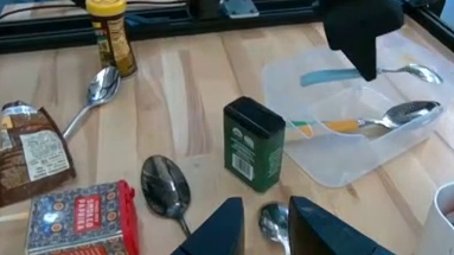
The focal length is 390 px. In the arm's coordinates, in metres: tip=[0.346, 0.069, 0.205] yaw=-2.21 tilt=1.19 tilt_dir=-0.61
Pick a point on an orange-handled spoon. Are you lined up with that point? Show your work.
Orange-handled spoon: pixel (385, 121)
Where the gripper would land if lowered vertically: below the image
Offset right in the image ≈ 0.152 m
Offset up in the image ≈ 0.292 m
Image right, in the arm's axes = (cos(yaw), sin(yaw)) = (cos(-2.21), sin(-2.21)) = (-0.597, -0.803)
Image up, in the arm's axes = (-sin(yaw), cos(yaw)) = (0.803, -0.597)
Move = offset right × image right + offset up × image up = 0.152 × (-0.597, -0.803) + 0.292 × (0.803, -0.597) = (0.144, -0.296) m
Target = tip + move = (0.346, 0.069) + (0.144, -0.296) = (0.490, -0.227) m
Distance to move = √(0.144² + (-0.296)²) = 0.329 m
Lined up (within 0.02 m)? 0.329 ≥ 0.02, so no
